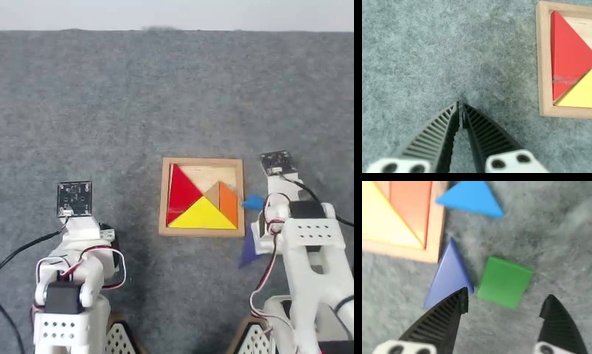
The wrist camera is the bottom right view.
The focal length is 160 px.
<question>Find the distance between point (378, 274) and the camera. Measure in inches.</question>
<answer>5.5 inches</answer>
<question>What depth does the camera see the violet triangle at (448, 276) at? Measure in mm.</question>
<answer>130 millimeters</answer>
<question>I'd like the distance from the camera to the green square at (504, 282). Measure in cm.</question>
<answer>13.0 centimeters</answer>
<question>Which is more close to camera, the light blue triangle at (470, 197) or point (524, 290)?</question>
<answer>the light blue triangle at (470, 197)</answer>
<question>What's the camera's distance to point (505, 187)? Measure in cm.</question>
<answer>11.7 centimeters</answer>
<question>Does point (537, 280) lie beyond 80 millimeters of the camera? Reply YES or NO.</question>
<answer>YES</answer>
